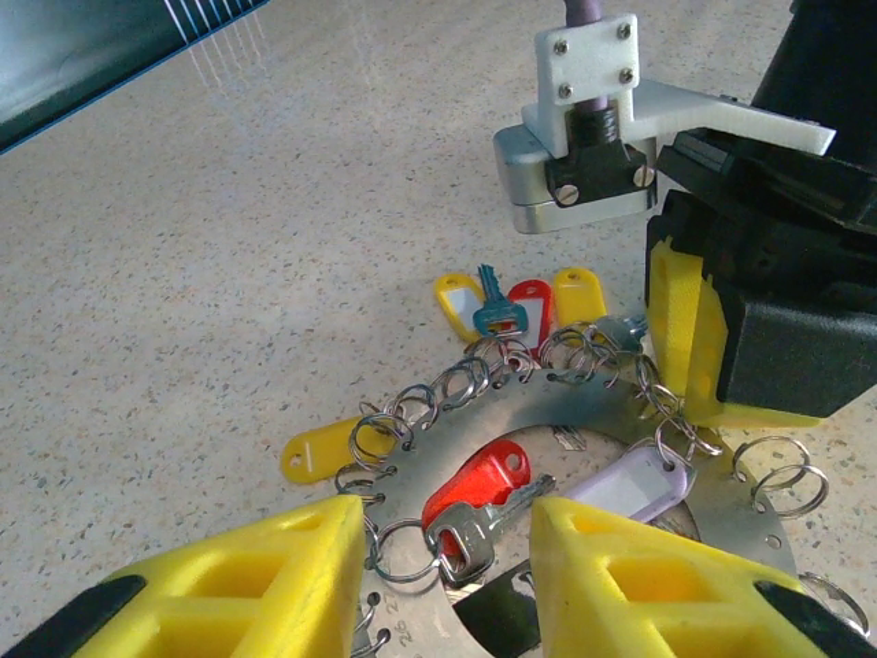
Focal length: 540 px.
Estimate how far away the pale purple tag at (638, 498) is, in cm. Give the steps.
Physical size ≈ 2.3 cm
Edges: (614, 462), (653, 519)
Apparent size = √((653 − 614)² + (519 − 462)²) = 69 px
Depth = focal length × physical size / apparent size = 540 × 2.3 / 69 = 18.0 cm
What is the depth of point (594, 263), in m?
0.268
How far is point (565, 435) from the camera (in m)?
0.208
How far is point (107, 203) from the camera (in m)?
0.381
